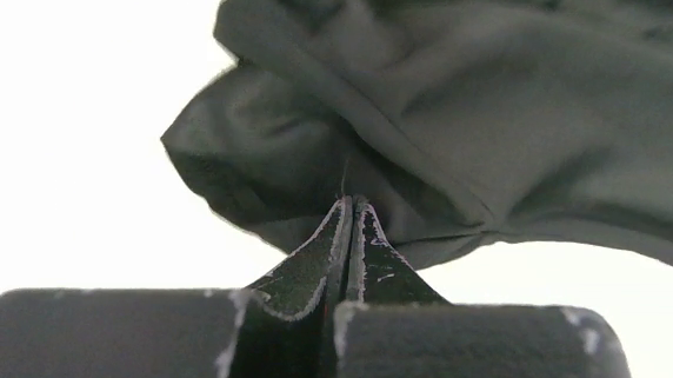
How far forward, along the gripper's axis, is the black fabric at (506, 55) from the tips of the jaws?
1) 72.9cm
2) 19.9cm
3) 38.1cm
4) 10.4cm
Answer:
4
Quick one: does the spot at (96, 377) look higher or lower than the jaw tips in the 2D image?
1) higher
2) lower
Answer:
2
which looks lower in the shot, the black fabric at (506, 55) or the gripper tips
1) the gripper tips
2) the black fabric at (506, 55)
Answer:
1
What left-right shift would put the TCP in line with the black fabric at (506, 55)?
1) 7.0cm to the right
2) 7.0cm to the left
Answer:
1
